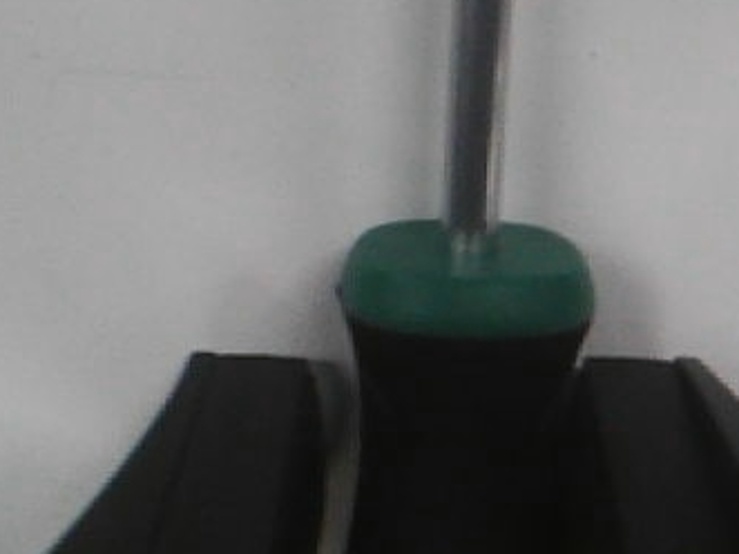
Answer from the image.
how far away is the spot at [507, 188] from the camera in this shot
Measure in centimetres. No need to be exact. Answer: The spot at [507, 188] appears at a camera distance of 12 cm.
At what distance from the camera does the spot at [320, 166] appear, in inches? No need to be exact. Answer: From the lens, the spot at [320, 166] is about 5 in away.
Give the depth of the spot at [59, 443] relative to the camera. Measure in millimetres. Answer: The z-distance from the camera to the spot at [59, 443] is 131 mm.
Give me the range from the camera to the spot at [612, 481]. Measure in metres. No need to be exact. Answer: The spot at [612, 481] is at a depth of 0.10 m.
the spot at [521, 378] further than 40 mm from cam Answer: yes
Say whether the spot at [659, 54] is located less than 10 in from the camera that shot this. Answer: yes
